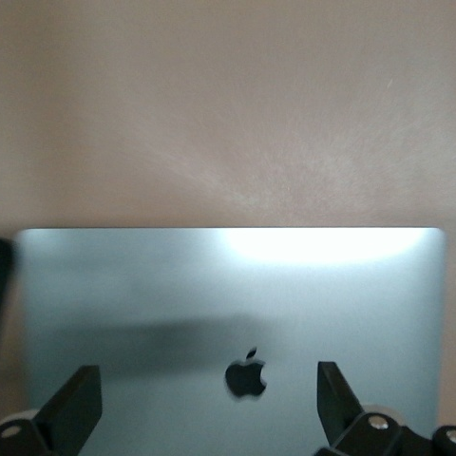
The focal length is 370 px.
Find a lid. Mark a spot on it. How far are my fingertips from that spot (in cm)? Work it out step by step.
Where the fingertips would meet: at (210, 371), depth ≈ 16.4 cm
Lid: at (232, 305), depth ≈ 27.0 cm
Ahead = object depth − fingertip depth = 27.0 − 16.4 = 10.6 cm
Right of the fingertips ≈ 0.9 cm
Down from the fingertips ≈ -0.9 cm
Straight-line distance = √(ahead² + right² + down²) = √(10.6² + 0.9² + (-0.9)²) = 10.7 cm
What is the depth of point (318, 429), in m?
0.283
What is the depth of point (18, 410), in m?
0.266
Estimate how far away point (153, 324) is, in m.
0.265
